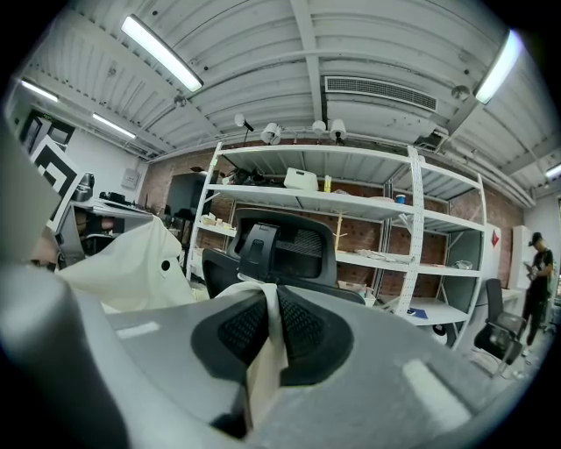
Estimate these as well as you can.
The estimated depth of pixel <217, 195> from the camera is 1.5 m.
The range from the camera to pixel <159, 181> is 2.8 m.
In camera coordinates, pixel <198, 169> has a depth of 1.8 m.
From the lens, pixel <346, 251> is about 1.4 m away.
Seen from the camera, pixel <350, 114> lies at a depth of 1.1 m.
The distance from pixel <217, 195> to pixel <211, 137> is 1.6 m.
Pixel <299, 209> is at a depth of 1.6 m.
